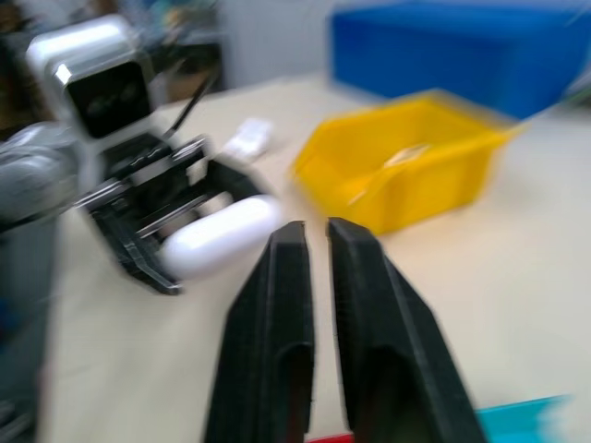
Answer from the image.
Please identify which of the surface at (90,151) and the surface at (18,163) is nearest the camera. the surface at (90,151)
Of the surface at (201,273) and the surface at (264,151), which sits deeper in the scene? the surface at (264,151)
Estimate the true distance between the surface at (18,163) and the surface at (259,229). about 20.3 cm
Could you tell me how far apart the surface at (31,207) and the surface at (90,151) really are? about 10.3 cm
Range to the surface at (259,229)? about 15.2 cm
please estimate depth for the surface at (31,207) about 26.3 cm
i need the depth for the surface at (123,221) about 18.4 cm
